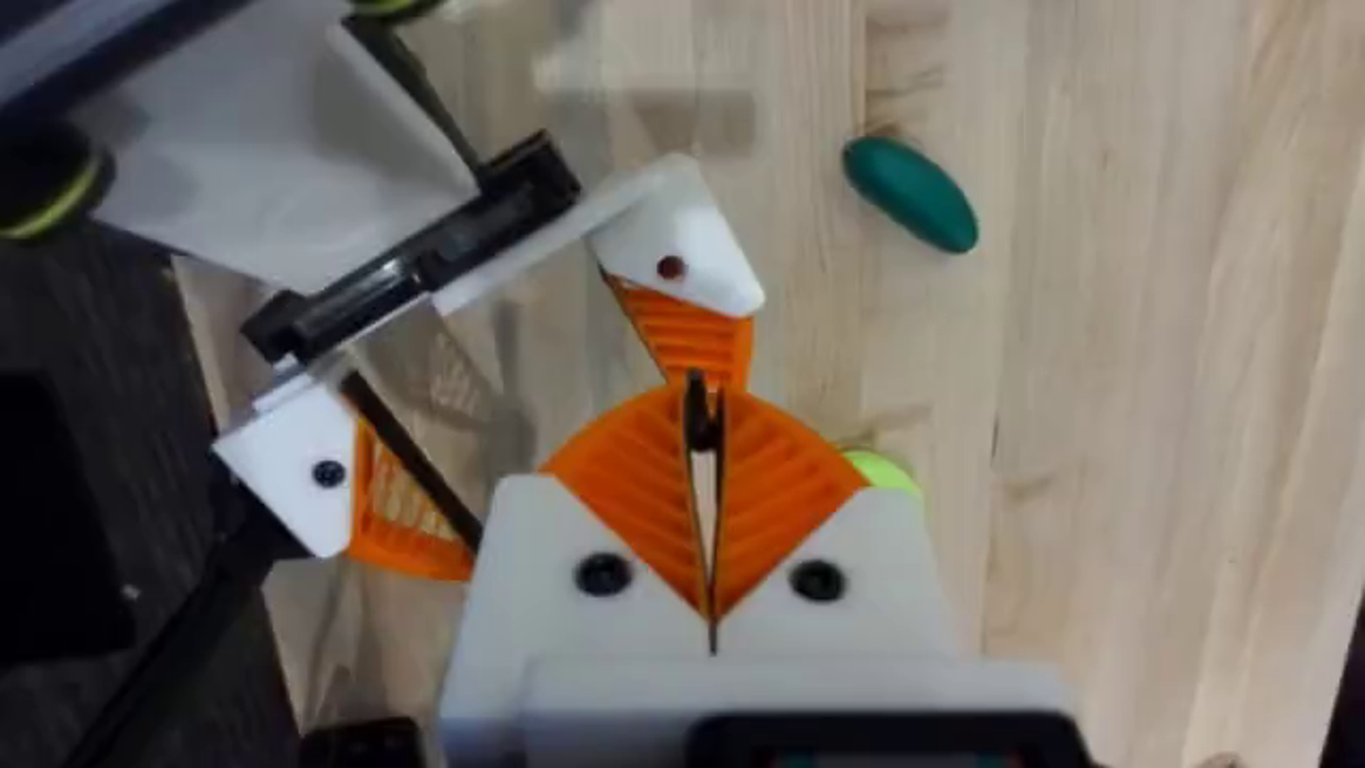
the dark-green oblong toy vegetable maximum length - 90mm
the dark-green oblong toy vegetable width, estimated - 36mm
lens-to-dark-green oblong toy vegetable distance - 409mm
